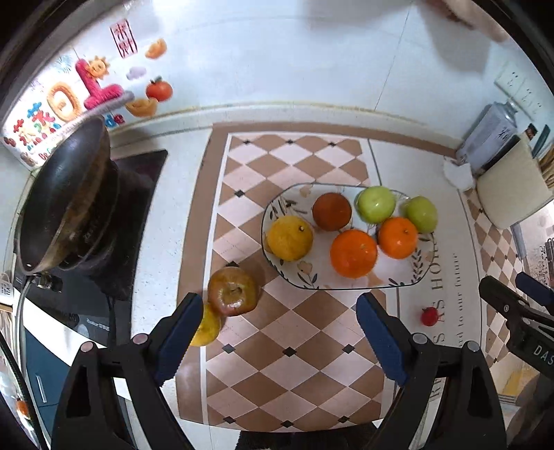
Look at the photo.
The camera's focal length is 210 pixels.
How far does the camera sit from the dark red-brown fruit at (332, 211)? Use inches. 11 in.
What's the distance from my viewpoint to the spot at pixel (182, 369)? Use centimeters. 25 cm.
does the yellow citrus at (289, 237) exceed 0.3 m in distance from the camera No.
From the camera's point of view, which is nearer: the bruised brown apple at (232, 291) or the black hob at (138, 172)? The bruised brown apple.
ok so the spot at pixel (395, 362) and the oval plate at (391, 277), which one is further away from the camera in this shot The oval plate at (391, 277).
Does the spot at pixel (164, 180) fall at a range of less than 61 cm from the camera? Yes.
